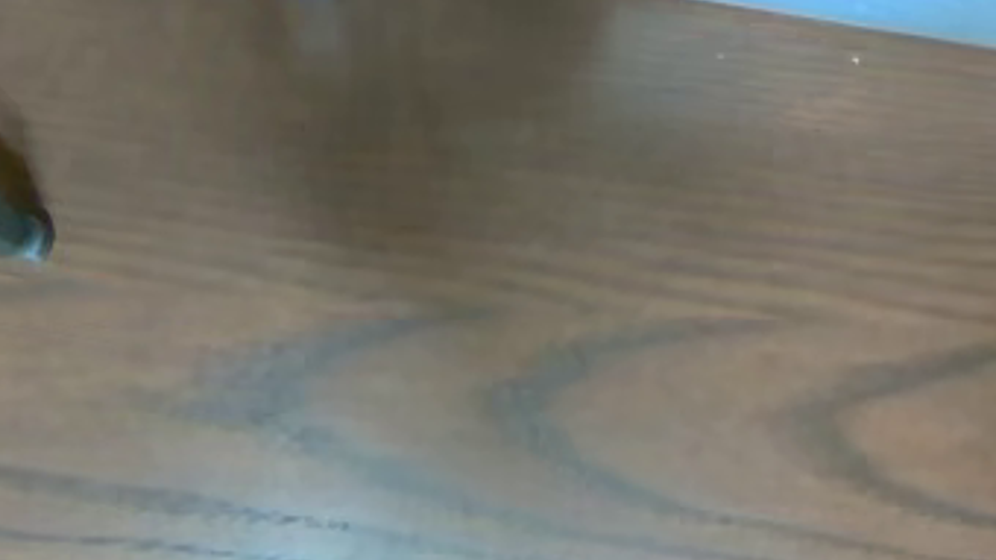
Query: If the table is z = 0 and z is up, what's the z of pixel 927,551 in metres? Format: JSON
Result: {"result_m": 0.000}
